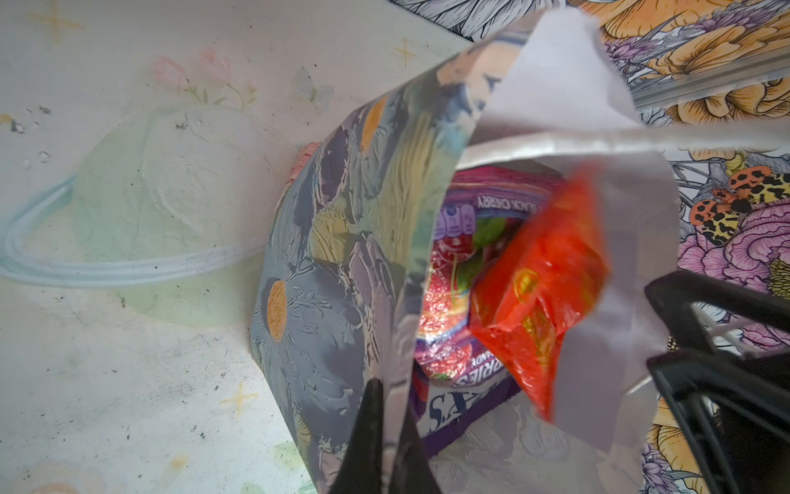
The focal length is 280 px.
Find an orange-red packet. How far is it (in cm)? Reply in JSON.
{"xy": [537, 299], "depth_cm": 14.5}
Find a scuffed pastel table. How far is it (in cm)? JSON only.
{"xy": [128, 342], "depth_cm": 22.7}
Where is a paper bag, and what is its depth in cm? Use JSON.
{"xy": [326, 264], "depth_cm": 13.5}
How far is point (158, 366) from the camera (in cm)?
23.8
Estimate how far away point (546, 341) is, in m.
0.148
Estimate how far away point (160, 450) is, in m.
0.242
